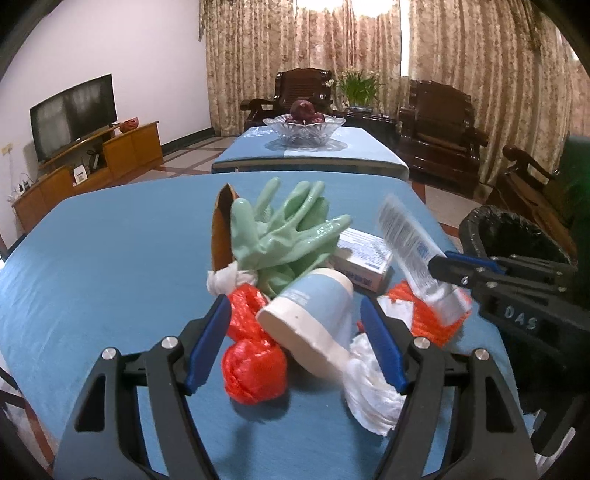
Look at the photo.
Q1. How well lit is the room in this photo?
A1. The room is well lit, with bright light visible at the window behind the curtains.

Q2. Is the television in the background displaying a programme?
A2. No, the television screen is dark.

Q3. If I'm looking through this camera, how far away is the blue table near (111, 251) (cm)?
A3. 29.1cm

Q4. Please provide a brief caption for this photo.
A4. Robot grippers before assorted discarded items indoors

